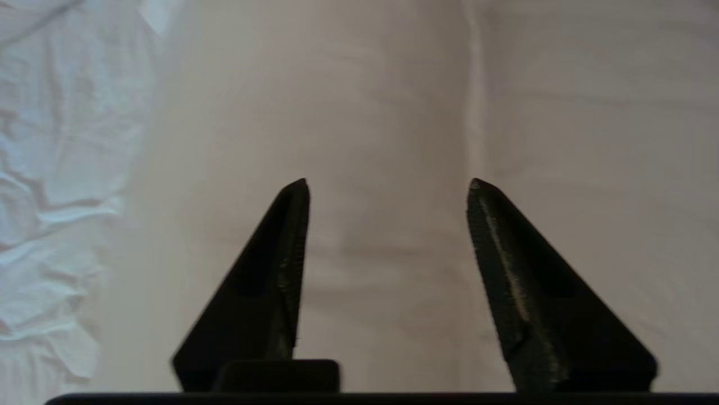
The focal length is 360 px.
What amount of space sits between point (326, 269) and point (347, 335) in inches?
3.15

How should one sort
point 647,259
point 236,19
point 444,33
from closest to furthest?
point 647,259 → point 444,33 → point 236,19

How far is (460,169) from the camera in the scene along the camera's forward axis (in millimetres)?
416

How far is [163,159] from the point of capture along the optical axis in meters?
0.546

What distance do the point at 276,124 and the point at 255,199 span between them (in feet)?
0.361

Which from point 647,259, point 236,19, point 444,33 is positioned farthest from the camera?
point 236,19

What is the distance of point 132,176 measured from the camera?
555mm

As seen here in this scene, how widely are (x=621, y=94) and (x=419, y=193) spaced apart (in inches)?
9.68

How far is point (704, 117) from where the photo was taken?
364 mm

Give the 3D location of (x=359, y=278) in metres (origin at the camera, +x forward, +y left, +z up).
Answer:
(0.423, 0.000, -0.087)

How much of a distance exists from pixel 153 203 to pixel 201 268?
13.8 cm

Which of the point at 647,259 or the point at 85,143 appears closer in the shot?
the point at 647,259

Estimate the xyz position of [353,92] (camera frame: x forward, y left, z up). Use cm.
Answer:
(48.9, 0.9, 15.3)

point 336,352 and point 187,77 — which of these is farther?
point 187,77

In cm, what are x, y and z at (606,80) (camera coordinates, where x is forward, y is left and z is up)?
(39.7, -27.7, 13.9)

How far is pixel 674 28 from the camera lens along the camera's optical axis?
392 millimetres

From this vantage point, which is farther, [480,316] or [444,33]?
[444,33]

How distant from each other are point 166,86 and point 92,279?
1.048 feet

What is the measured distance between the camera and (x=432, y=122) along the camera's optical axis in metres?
0.440

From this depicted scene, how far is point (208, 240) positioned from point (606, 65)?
0.534 m

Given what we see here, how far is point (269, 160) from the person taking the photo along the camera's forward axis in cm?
49.3

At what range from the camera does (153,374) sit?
0.459 metres

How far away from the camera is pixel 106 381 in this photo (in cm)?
47.6
